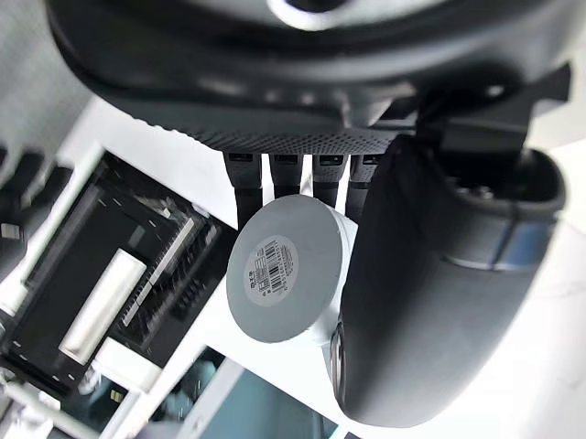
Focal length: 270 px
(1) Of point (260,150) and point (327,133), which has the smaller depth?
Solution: point (327,133)
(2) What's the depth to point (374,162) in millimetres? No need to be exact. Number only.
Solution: 125
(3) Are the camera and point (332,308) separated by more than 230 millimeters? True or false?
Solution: false
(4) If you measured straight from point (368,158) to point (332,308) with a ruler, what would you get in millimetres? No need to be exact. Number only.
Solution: 73
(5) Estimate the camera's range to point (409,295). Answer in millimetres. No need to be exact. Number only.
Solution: 48
